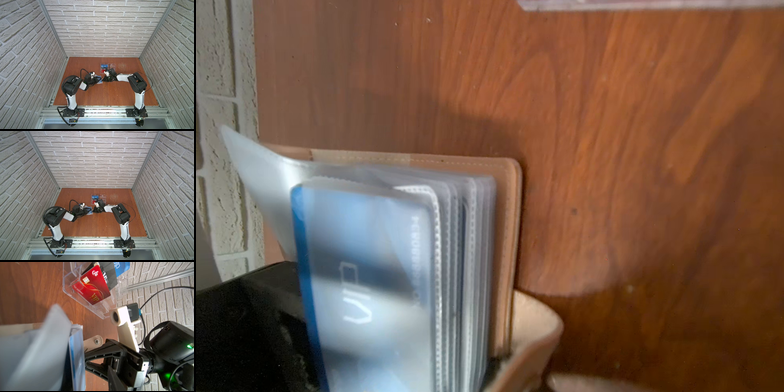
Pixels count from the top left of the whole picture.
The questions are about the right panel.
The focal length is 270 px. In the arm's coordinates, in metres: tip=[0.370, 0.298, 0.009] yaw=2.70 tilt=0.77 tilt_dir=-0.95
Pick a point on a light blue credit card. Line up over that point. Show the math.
Light blue credit card: pixel (367, 283)
Going straight down, the gripper lands at: (508, 372)
Offset right in the image ≈ -0.027 m
Offset up in the image ≈ 0.034 m
Image right, in the arm's axes = (cos(yaw), sin(yaw)) = (cos(2.70), sin(2.70)) = (-0.904, 0.427)
Image up, in the arm's axes = (-sin(yaw), cos(yaw)) = (-0.427, -0.904)
Move = offset right × image right + offset up × image up = -0.027 × (-0.904, 0.427) + 0.034 × (-0.427, -0.904) = (0.010, -0.042) m
Target = tip + move = (0.370, 0.298) + (0.010, -0.042) = (0.380, 0.256) m
Distance to move = √(0.010² + (-0.042)²) = 0.043 m
Lined up to begin with (within 0.02 m)? 0.043 ≥ 0.02, so no
